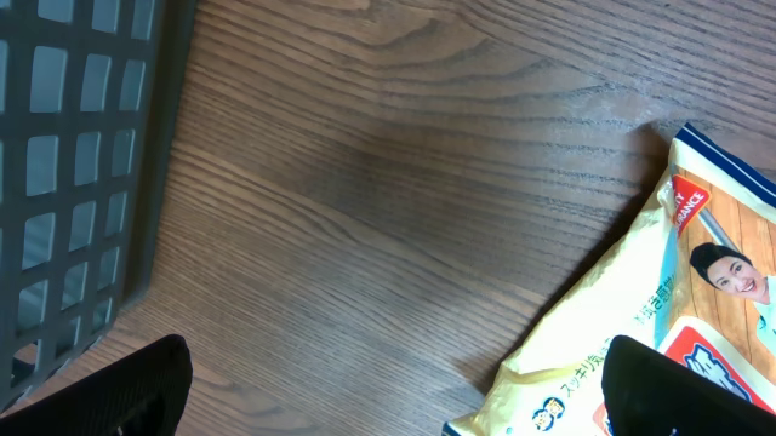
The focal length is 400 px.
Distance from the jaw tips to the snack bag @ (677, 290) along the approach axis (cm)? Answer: 7.8
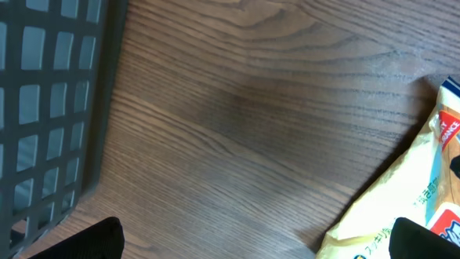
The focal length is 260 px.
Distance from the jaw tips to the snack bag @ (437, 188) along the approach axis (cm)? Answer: 8.0
